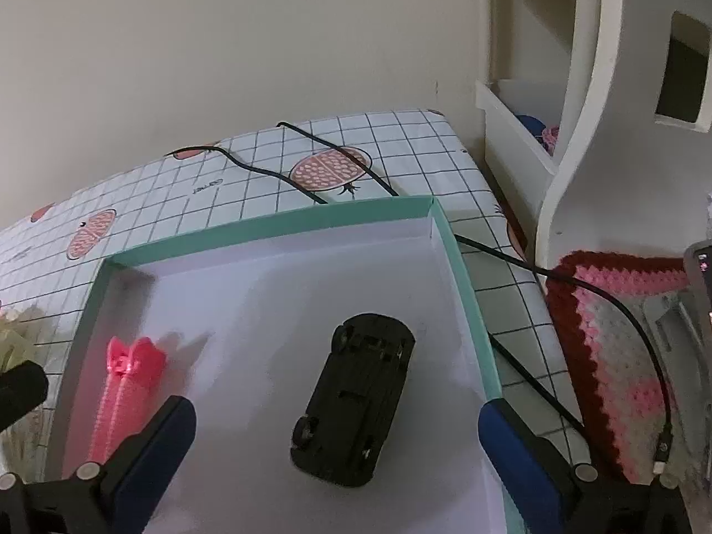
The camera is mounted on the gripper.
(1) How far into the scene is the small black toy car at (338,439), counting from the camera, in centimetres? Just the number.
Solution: 12.2
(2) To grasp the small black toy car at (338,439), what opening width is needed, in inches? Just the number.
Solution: 1.3
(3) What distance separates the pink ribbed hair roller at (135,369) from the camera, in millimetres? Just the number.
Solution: 158
